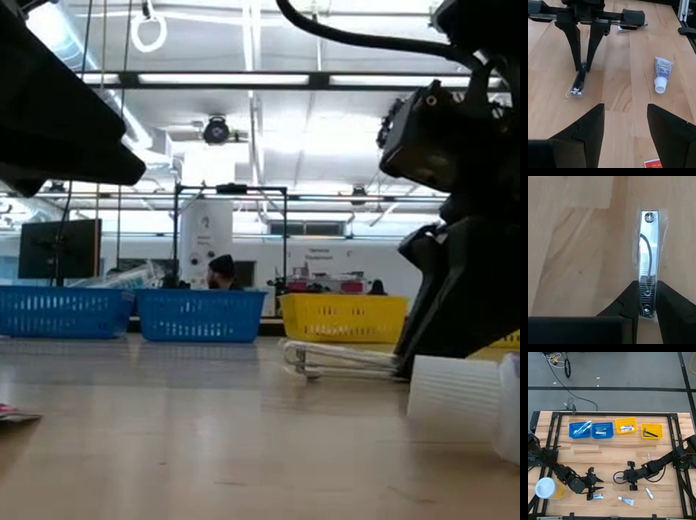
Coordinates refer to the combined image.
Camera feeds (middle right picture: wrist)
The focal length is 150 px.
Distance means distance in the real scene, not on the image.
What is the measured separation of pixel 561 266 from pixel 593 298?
0.123 feet

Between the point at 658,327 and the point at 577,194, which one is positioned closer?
the point at 658,327

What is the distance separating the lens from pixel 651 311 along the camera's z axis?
0.10 meters

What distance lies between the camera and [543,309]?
0.389ft

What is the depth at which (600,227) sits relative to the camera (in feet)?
0.44

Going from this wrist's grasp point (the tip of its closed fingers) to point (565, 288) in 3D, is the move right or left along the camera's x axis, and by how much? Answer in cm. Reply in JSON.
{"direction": "left", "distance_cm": 6.2}

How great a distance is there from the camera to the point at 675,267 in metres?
0.11

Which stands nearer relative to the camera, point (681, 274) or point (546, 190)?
point (681, 274)

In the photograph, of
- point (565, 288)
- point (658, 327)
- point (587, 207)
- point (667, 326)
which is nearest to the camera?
point (667, 326)

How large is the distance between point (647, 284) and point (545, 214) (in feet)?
0.37

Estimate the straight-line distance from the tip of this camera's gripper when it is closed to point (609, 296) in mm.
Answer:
30

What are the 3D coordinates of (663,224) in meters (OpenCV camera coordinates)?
(0.045, -0.031, 0.126)

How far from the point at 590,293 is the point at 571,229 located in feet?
0.19

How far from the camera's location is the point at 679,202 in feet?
0.43

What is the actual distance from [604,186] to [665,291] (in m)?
0.12

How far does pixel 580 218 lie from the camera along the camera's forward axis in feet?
0.46

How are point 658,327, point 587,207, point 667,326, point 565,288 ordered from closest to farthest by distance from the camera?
point 667,326
point 658,327
point 565,288
point 587,207

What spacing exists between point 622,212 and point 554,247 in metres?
0.07

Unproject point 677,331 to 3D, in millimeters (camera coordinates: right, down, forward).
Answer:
(27, 29, 59)

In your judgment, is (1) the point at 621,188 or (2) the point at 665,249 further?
(1) the point at 621,188

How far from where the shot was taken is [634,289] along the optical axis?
0.290 ft

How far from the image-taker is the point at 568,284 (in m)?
0.12

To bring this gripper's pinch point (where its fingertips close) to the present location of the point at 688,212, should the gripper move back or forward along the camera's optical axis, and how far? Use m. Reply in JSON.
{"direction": "forward", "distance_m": 0.021}

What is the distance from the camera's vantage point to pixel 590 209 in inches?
5.58

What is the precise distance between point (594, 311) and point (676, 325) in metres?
0.07

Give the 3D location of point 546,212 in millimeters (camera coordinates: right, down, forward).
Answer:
(-58, -43, 148)

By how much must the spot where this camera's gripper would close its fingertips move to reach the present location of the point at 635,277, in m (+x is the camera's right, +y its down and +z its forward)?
(-0.009, -0.006, 0.009)
